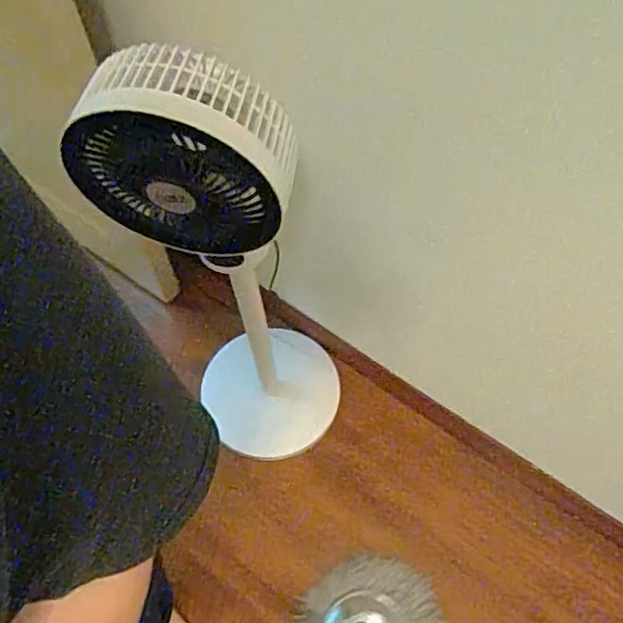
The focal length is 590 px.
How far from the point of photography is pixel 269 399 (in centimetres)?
127.4

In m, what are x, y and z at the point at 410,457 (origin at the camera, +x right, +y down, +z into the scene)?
(0.213, 0.314, 1.262)

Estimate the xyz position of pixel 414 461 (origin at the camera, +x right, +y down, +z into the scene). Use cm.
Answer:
(22.1, 32.1, 125.7)

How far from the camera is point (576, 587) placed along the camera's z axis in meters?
1.10

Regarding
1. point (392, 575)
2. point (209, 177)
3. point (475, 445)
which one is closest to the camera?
point (209, 177)

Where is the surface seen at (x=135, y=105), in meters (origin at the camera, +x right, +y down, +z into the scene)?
(-0.148, -0.174, 0.494)

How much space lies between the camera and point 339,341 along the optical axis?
1.31 metres

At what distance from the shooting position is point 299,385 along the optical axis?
1293 mm

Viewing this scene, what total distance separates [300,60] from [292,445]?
29.69 inches

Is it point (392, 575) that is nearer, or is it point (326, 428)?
point (392, 575)

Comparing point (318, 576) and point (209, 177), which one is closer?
point (209, 177)

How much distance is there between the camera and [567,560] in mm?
1124

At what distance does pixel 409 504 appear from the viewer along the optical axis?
1.21m

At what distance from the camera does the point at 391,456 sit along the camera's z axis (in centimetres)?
127.2

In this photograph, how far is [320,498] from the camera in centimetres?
121.7

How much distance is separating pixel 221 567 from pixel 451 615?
43.2 cm

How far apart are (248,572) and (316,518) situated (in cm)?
17.3

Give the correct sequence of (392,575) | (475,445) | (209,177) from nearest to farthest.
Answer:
(209,177) < (392,575) < (475,445)

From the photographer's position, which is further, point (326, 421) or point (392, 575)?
point (326, 421)

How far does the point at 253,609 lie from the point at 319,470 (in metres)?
0.30

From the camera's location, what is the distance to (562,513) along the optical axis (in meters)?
1.15

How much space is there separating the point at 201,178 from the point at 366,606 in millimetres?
854

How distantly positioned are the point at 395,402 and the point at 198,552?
1.664 ft
